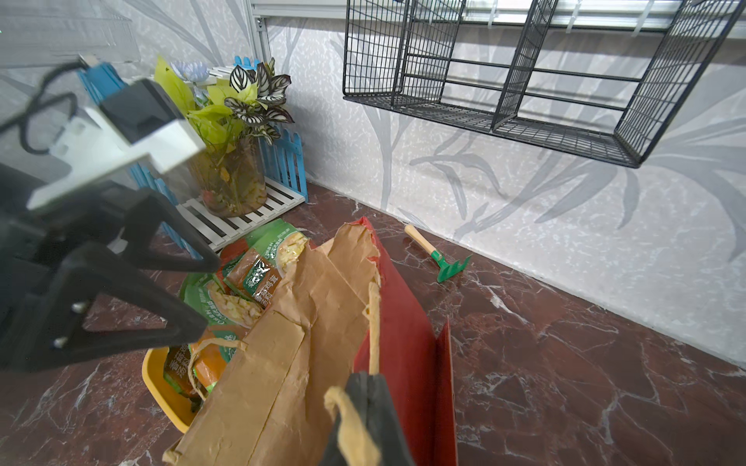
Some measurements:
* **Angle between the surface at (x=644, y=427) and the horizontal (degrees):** 0 degrees
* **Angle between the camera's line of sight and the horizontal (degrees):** 38 degrees
